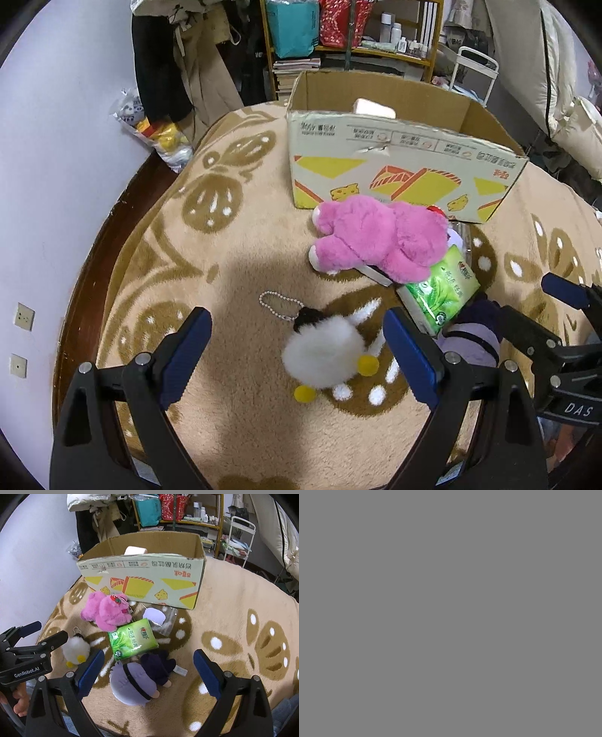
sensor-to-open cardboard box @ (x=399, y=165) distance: 0.18 m
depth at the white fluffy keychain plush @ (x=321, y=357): 0.14 m
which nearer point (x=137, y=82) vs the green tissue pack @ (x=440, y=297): the green tissue pack @ (x=440, y=297)
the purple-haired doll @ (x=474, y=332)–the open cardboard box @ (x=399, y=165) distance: 0.16 m
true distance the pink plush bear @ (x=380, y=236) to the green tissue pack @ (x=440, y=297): 0.08 m
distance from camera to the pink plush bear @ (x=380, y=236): 0.16 m
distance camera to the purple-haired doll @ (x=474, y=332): 0.14 m
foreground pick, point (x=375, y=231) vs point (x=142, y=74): point (x=375, y=231)
